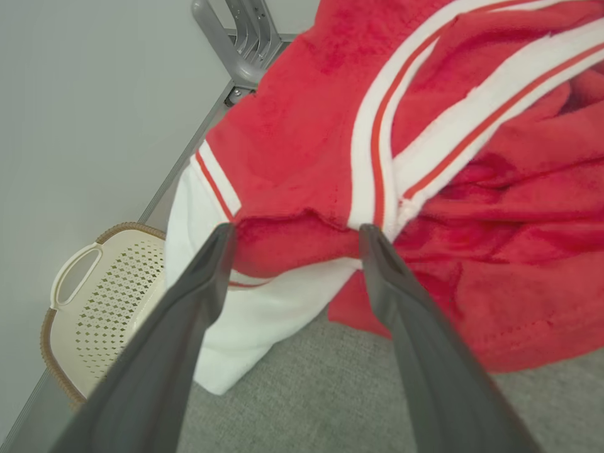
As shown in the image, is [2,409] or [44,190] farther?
[2,409]

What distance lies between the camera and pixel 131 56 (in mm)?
460

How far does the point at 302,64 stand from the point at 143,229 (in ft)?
1.342

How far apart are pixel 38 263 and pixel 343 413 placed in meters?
0.518

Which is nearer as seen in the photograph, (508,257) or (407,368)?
(407,368)

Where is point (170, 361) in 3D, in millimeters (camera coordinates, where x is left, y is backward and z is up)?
(27, -62, -28)

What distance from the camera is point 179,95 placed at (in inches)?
22.20

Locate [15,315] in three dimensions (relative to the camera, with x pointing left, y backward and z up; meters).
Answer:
(0.429, -0.430, -0.135)

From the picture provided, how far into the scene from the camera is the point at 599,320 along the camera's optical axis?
95 millimetres

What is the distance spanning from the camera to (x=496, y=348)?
10.1cm

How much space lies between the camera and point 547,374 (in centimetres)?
10.5

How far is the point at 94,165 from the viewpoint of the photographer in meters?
0.465

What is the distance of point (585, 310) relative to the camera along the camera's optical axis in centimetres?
9.6

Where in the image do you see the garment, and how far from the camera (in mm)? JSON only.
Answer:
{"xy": [482, 188], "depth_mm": 117}

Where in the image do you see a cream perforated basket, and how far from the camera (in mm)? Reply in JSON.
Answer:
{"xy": [100, 307], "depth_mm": 520}

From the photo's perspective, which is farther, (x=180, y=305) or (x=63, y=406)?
(x=63, y=406)

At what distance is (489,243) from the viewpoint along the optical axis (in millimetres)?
111

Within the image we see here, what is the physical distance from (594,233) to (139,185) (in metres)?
0.601

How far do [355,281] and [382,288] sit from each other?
0.136ft
